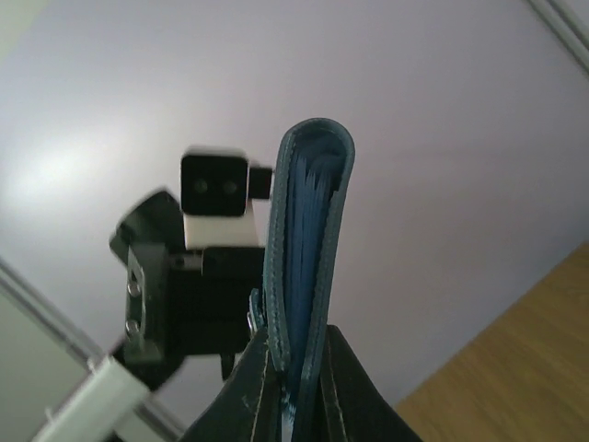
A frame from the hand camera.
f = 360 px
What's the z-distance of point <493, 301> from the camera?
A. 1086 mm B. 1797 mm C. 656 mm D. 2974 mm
C
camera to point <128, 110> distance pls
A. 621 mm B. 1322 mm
A
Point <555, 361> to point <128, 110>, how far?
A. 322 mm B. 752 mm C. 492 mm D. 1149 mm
B
